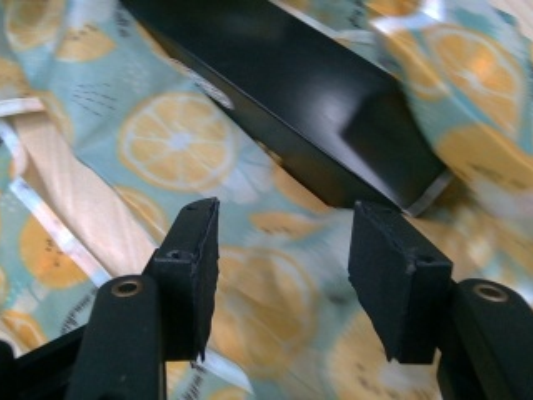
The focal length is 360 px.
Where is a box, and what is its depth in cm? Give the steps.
Position in the image: (288, 75)
Opposite edges: (248, 131), (332, 41)
Apparent size = sqrt((332 - 248)**2 + (131 - 41)**2) = 123 px
True size ~ 5.2 cm
Distance from the camera = focal length * true size / apparent size = 360 * 5.2 / 123 = 15.2 cm
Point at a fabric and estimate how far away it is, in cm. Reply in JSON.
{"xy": [180, 142], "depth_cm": 16.0}
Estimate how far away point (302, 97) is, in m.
0.143
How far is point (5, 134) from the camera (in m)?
0.190
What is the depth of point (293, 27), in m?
0.158
